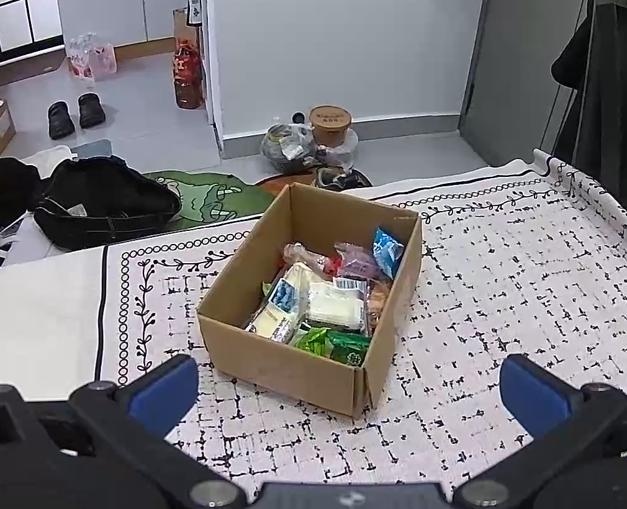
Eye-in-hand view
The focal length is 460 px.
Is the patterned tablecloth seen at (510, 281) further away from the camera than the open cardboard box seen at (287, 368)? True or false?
true
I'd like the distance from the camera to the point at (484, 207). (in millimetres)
approximately 614 mm
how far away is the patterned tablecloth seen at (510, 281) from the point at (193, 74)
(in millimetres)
approximately 1549 mm
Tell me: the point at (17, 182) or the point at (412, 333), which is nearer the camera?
the point at (412, 333)
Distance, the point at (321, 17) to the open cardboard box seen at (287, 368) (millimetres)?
approximately 1263 mm
